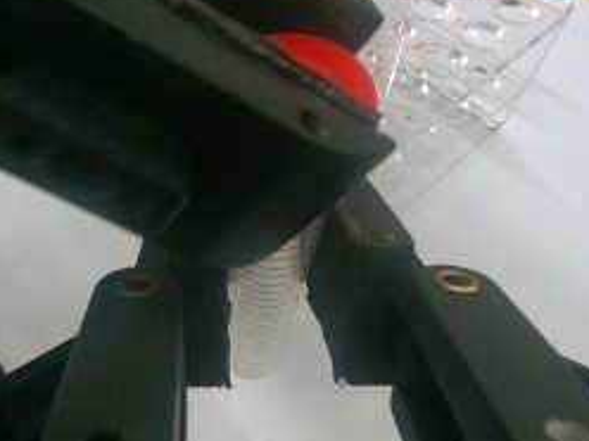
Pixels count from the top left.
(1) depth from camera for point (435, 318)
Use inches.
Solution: Estimated at 3.1 inches.
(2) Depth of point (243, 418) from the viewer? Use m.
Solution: It's about 0.185 metres away.
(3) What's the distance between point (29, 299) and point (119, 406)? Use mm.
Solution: I'd say 168 millimetres.
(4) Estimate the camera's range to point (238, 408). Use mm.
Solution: Roughly 187 millimetres from the viewpoint.
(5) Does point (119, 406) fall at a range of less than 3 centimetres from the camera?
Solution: nope
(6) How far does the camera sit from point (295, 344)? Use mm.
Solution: It's about 202 millimetres away.
